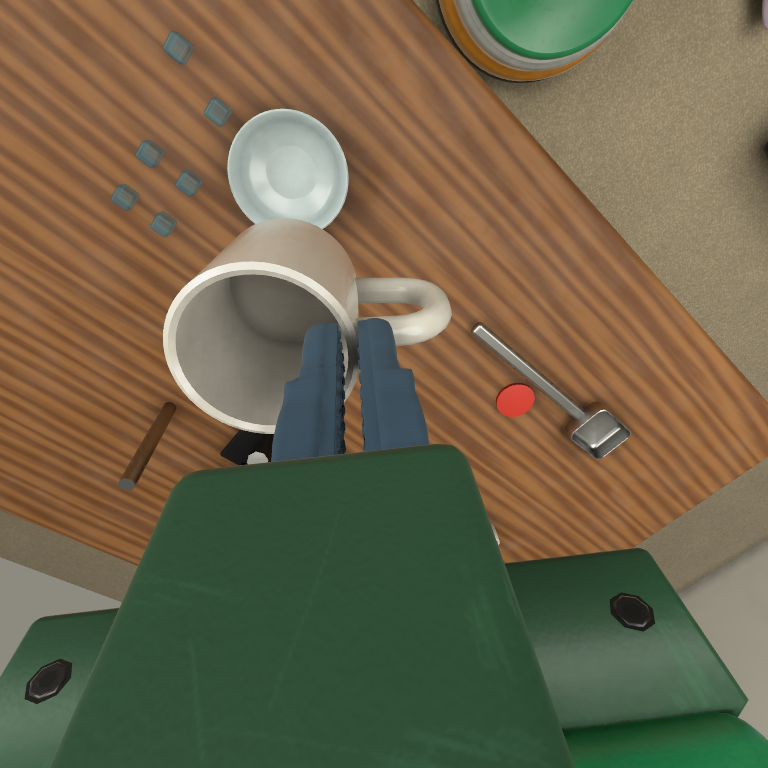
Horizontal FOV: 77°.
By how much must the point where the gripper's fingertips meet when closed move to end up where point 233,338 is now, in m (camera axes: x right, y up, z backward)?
(-0.054, 0.006, -0.043)

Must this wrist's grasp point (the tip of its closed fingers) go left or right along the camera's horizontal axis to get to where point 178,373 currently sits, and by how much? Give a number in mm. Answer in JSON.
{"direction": "left", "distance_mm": 59}

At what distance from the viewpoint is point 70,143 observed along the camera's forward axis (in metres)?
0.448

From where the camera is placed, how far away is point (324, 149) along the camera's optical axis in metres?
0.455

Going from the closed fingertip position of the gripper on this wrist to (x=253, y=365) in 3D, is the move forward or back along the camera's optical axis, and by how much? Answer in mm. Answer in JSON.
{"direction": "forward", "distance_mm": 40}

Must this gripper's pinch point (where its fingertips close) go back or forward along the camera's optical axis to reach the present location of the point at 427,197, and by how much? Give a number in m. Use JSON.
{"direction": "forward", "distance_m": 0.328}

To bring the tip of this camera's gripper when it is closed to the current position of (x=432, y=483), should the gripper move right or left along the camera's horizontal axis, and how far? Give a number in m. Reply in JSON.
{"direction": "right", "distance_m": 0.016}

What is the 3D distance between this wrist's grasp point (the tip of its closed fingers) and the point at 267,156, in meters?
0.368

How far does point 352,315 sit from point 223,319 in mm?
72

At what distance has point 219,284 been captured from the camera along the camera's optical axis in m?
0.202

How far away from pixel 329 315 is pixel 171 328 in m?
0.085

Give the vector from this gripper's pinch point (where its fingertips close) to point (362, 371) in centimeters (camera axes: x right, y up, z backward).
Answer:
(0.6, -1.1, 3.5)

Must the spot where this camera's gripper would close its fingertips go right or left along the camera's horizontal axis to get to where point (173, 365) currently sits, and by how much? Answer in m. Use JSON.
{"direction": "left", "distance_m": 0.060}

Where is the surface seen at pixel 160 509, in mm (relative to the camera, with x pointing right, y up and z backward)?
(-319, -179, -686)

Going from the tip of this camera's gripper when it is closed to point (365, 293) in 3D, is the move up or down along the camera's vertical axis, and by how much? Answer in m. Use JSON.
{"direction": "up", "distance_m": 0.025}

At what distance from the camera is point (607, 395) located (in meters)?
0.640

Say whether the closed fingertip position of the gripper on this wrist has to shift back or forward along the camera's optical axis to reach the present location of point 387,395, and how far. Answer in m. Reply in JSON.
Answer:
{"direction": "back", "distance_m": 0.049}

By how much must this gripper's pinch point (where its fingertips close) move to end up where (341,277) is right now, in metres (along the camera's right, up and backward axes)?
(-0.004, 0.025, -0.010)

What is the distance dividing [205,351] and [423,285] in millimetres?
90

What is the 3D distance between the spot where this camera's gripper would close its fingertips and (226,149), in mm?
386
